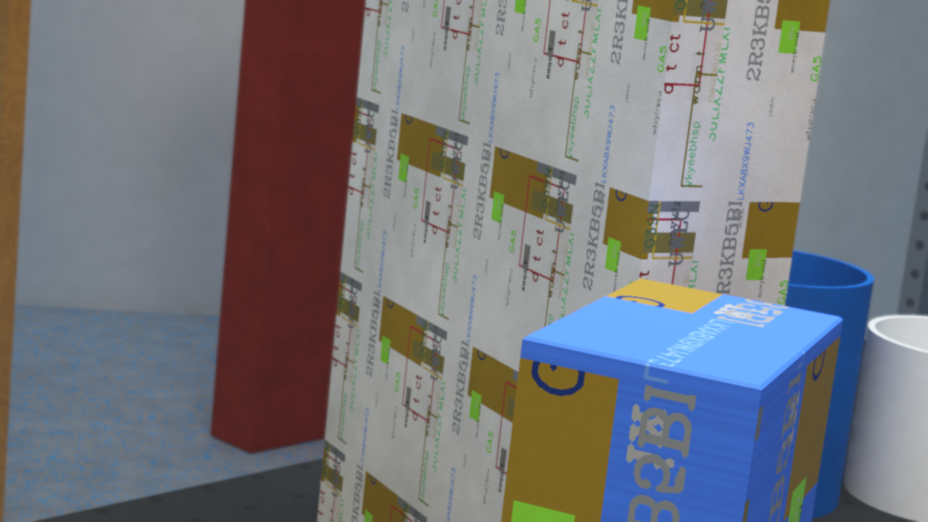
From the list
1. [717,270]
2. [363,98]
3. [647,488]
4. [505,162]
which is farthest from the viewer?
[363,98]

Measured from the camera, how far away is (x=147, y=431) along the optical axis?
3.137 meters

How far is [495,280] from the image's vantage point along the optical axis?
59.2 centimetres

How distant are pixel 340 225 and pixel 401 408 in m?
2.464

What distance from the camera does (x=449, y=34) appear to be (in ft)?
2.031

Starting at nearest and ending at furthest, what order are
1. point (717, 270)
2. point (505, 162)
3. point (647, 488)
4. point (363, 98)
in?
point (647, 488)
point (717, 270)
point (505, 162)
point (363, 98)

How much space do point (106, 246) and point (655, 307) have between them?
139.26 inches

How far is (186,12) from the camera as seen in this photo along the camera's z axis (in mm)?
3826

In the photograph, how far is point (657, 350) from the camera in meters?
0.429

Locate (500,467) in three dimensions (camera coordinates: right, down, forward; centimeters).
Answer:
(1.2, 7.0, 59.1)

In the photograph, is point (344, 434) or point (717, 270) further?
point (344, 434)

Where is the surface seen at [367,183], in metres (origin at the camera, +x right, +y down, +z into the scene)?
(-0.037, -0.030, 0.677)

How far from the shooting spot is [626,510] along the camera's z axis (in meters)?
0.424

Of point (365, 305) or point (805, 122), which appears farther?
point (365, 305)

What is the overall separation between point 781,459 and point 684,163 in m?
0.110

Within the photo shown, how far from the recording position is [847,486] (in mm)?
861

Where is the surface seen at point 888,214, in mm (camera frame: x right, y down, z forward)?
(1036, -112, 4253)

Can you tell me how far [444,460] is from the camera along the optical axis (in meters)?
0.625

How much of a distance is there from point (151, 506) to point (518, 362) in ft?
0.756

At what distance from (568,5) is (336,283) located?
2.597 meters

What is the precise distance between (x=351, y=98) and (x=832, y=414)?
230.9 centimetres

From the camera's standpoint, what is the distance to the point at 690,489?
417mm
